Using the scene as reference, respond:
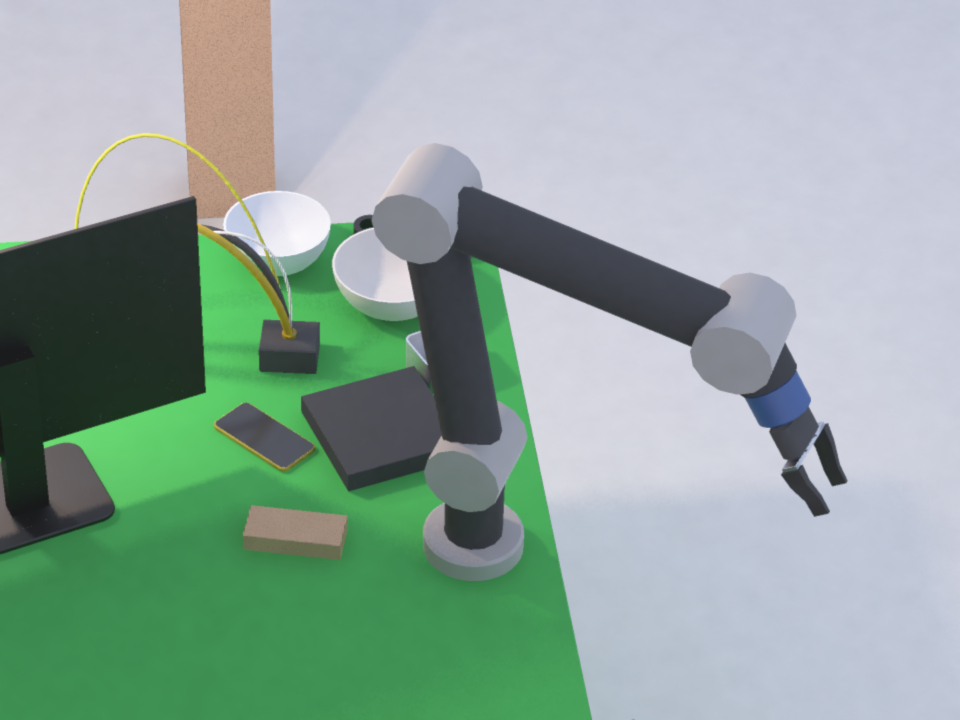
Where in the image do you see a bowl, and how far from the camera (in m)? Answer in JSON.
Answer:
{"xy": [282, 228], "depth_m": 4.423}

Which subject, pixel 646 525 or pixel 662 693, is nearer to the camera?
pixel 662 693

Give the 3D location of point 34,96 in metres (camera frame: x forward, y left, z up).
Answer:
(5.952, 0.927, 0.548)

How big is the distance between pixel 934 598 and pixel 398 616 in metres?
1.40

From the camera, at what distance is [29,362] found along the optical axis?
3779 millimetres

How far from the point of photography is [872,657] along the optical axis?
4.79 metres

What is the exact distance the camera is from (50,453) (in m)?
4.03

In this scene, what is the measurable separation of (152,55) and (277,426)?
215.8 centimetres

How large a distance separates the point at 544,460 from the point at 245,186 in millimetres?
907

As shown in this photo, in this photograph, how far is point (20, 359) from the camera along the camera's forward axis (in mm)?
3773

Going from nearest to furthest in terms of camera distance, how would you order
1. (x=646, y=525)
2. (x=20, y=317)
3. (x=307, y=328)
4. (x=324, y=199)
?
1. (x=20, y=317)
2. (x=307, y=328)
3. (x=646, y=525)
4. (x=324, y=199)

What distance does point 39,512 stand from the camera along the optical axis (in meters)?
3.94

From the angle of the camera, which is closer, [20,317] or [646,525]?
[20,317]

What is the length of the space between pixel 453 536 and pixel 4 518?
621 millimetres

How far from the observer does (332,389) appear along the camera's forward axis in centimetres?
411.8

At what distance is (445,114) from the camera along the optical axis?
19.488ft

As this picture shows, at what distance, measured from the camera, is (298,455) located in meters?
4.04

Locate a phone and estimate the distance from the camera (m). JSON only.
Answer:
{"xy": [264, 437], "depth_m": 4.072}

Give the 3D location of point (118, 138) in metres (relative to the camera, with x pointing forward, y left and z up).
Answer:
(5.848, 0.739, 0.453)
